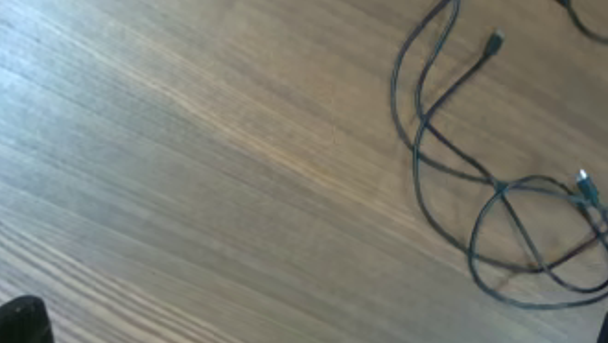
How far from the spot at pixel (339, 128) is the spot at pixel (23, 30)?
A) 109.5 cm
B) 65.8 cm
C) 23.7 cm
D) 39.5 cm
C
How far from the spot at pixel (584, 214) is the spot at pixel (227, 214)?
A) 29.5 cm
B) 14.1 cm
A
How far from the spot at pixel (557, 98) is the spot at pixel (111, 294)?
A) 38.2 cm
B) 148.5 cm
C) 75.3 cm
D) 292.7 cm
A
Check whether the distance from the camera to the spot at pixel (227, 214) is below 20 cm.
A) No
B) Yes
A
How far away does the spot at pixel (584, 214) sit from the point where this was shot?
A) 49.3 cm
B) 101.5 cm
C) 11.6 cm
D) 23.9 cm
A
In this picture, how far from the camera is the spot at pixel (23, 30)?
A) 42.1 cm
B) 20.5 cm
A
